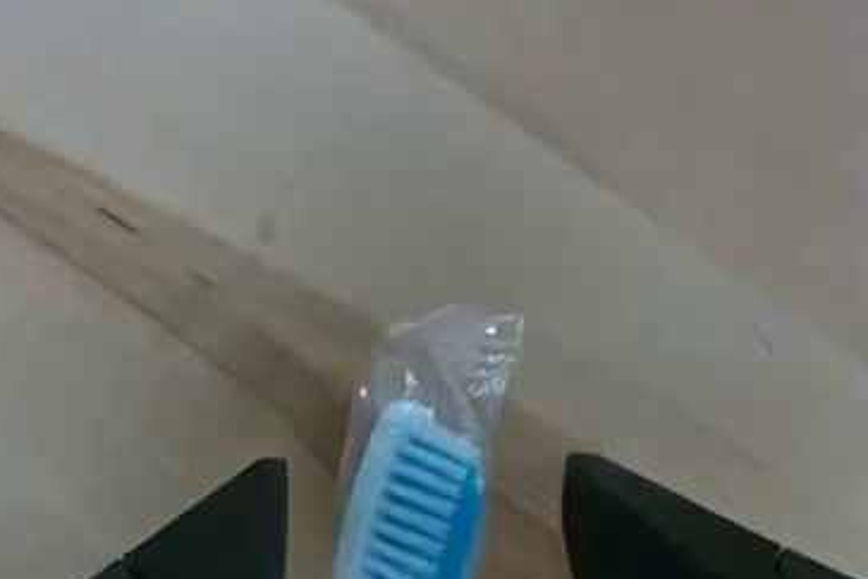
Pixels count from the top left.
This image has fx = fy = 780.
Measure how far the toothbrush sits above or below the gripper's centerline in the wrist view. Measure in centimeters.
0.8 cm down

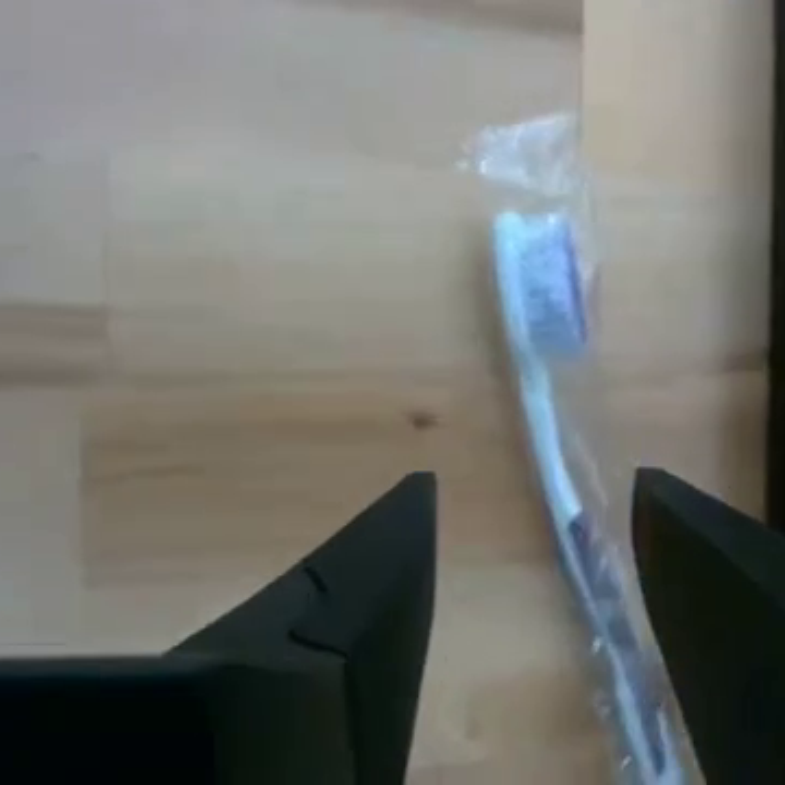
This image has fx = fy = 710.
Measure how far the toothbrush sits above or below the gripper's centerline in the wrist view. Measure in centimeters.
2.9 cm up

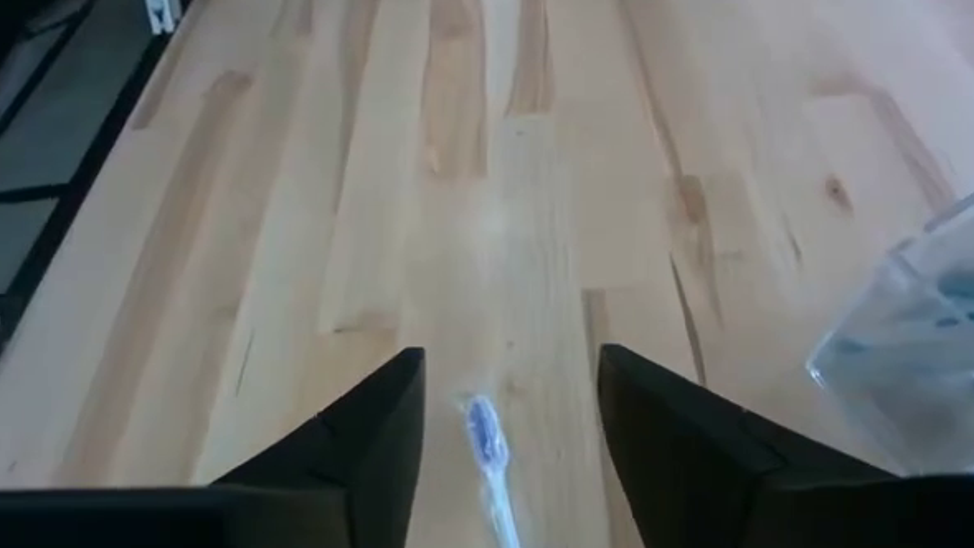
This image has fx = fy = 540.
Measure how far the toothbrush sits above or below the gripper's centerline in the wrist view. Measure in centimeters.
8.0 cm down

